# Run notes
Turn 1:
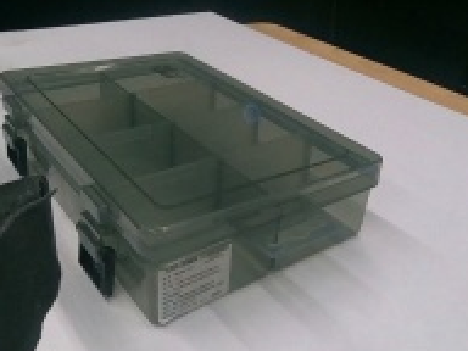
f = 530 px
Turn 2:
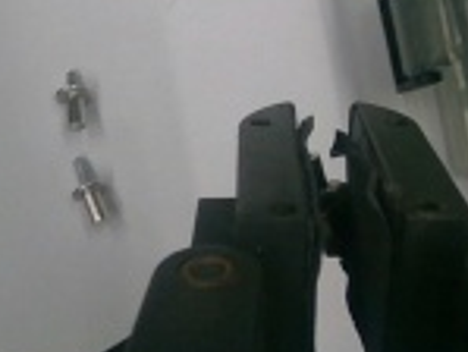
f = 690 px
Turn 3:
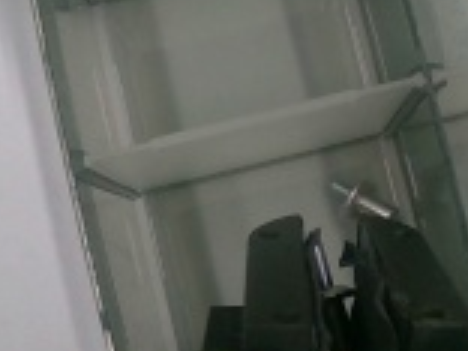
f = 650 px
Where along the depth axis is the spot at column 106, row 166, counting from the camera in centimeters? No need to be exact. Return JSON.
{"answer_cm": 12}
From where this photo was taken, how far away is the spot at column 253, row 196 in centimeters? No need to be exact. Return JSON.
{"answer_cm": 16}
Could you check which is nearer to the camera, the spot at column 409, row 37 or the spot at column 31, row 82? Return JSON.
{"answer": "spot at column 409, row 37"}
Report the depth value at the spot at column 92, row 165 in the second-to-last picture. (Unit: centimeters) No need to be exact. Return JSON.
{"answer_cm": 19}
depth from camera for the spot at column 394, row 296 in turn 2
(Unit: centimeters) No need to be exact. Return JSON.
{"answer_cm": 8}
